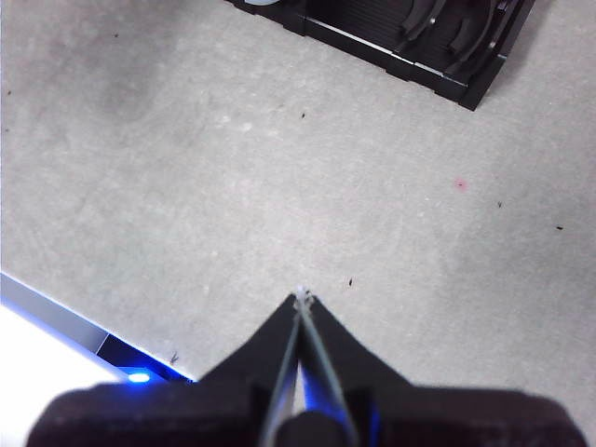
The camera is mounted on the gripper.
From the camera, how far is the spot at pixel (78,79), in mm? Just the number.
425
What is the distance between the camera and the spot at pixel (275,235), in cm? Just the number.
37.8
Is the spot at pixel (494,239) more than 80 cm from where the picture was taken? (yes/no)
No
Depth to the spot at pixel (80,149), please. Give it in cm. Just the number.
40.7
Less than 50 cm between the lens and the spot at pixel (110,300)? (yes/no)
Yes
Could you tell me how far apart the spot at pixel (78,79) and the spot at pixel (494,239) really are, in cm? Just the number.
42.8
